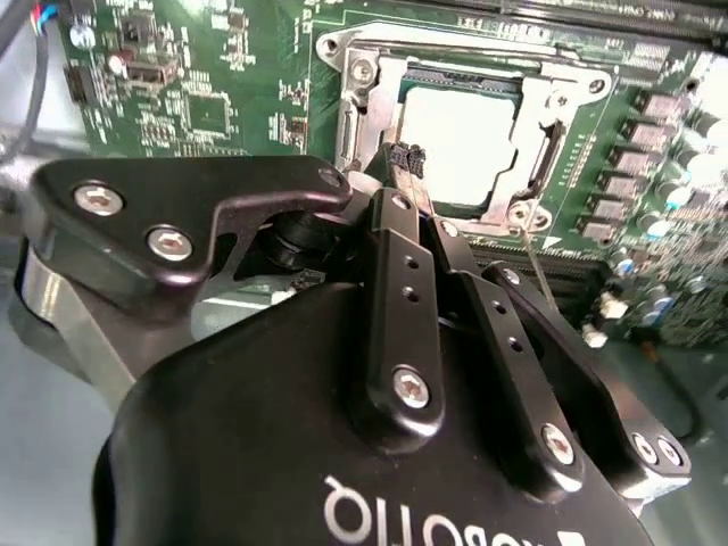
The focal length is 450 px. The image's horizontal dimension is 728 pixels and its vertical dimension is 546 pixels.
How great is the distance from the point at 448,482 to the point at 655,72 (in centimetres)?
16.0

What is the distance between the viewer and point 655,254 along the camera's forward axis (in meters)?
0.200

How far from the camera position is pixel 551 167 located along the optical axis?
17.0 centimetres

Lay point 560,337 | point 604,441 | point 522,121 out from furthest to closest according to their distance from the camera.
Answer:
point 522,121
point 560,337
point 604,441

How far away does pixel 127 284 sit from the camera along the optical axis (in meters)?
0.071

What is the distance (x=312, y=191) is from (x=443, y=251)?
39mm

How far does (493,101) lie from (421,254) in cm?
8.1

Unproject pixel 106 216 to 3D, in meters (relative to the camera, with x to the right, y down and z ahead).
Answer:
(-0.041, -0.009, 0.072)

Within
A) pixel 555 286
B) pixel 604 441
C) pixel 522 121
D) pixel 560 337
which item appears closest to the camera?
pixel 604 441

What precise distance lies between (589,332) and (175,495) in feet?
0.675

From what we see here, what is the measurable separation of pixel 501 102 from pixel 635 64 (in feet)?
0.154

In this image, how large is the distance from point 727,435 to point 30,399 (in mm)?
283

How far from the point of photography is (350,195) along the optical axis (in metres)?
0.122

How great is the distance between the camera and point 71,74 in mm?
163

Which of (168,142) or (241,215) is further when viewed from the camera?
(168,142)

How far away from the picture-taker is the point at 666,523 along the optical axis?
0.545 ft

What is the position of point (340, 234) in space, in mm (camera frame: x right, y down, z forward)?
(-6, -10, 121)

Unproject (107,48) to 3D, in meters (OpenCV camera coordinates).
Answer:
(-0.092, -0.080, 0.161)

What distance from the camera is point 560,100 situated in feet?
0.518

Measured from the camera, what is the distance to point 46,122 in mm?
194

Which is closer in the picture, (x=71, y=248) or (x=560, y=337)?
(x=71, y=248)

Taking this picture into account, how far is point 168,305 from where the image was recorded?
75 millimetres

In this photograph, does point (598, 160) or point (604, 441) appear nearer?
point (604, 441)
